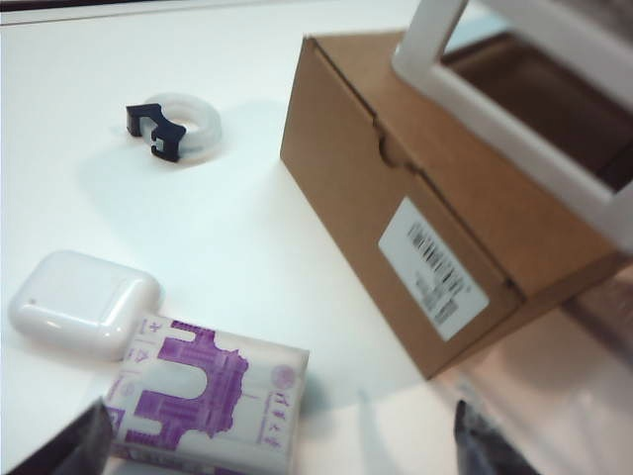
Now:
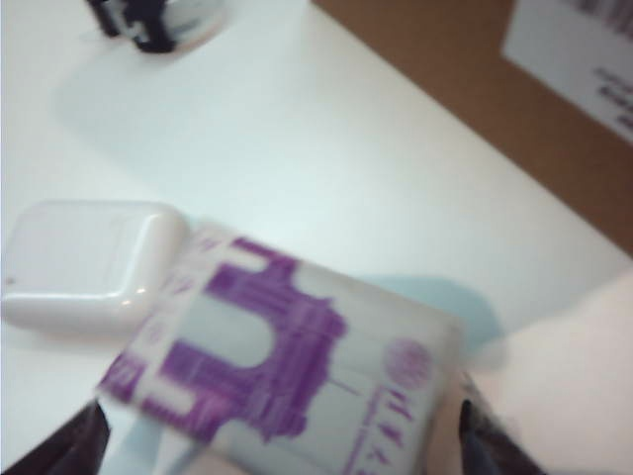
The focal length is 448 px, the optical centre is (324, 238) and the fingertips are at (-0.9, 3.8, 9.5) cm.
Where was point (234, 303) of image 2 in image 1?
[179, 361]
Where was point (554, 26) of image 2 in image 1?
[401, 244]
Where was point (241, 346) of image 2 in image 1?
[187, 387]
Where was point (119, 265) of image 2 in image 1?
[110, 308]
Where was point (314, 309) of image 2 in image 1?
[228, 357]
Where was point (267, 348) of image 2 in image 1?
[204, 384]
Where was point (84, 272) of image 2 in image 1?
[85, 307]
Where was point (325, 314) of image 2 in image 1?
[235, 359]
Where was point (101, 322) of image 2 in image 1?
[88, 344]
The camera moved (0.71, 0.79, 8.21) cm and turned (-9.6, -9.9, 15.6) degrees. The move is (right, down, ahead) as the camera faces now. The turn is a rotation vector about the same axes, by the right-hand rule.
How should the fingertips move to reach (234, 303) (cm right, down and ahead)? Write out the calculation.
Match in image 1: (179, 361)
Lens distortion: small
Without the rotation = (179, 361) rotated by (9.6, 9.9, -15.6) degrees = (289, 303)
Shift in x = 289 - 234 = 55 px
Pixels from centre = 289 - 324 = -35 px
Depth = (focal length * move right - pixels from centre * move ahead) / shift = (448 * 0.71 - (-35) * 8.21) / 55 = (318.08 - (-287.35)) / 55 = 605.43 / 55 = 11.0 cm
Right of the camera = (x - centre x) * depth / focal length = (234 - 324) * 11.0 / 448 = -2.2 cm
Down from the camera = (y - centre y) * depth / focal length = (303 - 238) * 11.0 / 448 = 1.6 cm
From the fingertips = (right, down, depth) - fingertips = (-2.2, 1.6, 11.0) - (-0.9, 3.8, 9.5) = (-1.3, -2.2, 1.5) cm
If I closed now, would that point be between the fingertips? no
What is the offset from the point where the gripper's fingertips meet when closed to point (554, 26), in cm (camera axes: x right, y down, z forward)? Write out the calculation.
Match in image 1: (401, 244)
Lens distortion: small
Without the rotation = (401, 244) rotated by (9.6, 9.9, -15.6) degrees = (473, 134)
Shift in y = 134 - 26 = 108 px
Pixels from centre = 134 - 238 = -104 px
Depth = (focal length * move down - pixels from centre * move ahead) / shift = (448 * 0.79 - (-104) * 8.21) / 108 = (353.92 - (-853.84)) / 108 = 1207.76 / 108 = 11.2 cm
Right of the camera = (x - centre x) * depth / focal length = (554 - 324) * 11.2 / 448 = 5.8 cm
Down from the camera = (y - centre y) * depth / focal length = (26 - 238) * 11.2 / 448 = -5.3 cm
From the fingertips = (right, down, depth) - fingertips = (5.8, -5.3, 11.2) - (-0.9, 3.8, 9.5) = (6.7, -9.1, 1.7) cm
If I closed now, would that point be between the fingertips? no
